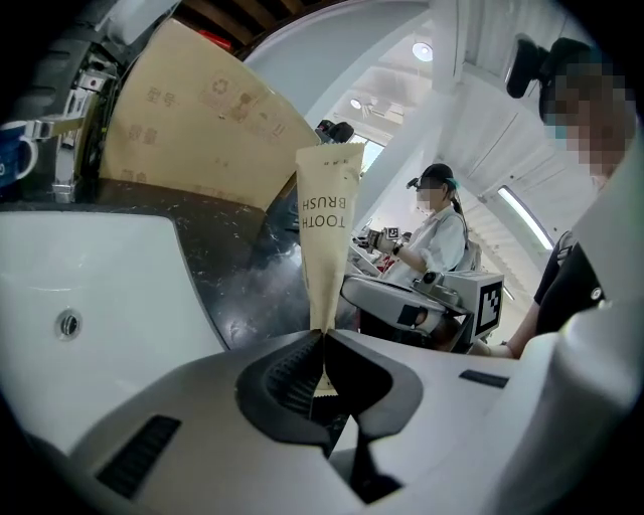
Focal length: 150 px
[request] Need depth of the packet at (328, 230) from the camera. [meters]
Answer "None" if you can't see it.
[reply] 0.101
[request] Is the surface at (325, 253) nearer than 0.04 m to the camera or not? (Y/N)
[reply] N
